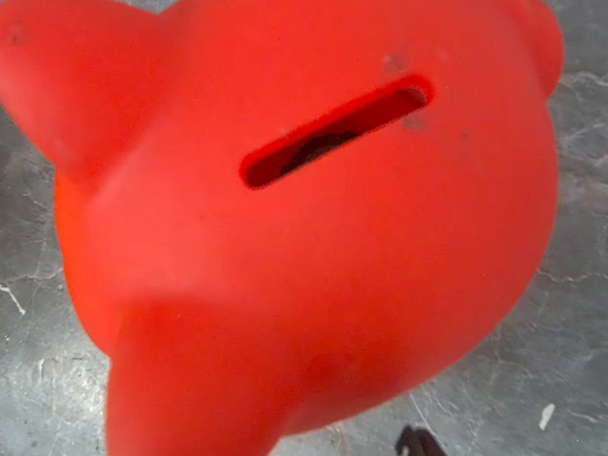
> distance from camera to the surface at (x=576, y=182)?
6.3 in
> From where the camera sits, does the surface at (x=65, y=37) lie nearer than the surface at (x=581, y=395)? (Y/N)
Y
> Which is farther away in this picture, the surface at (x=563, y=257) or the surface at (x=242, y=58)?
the surface at (x=563, y=257)
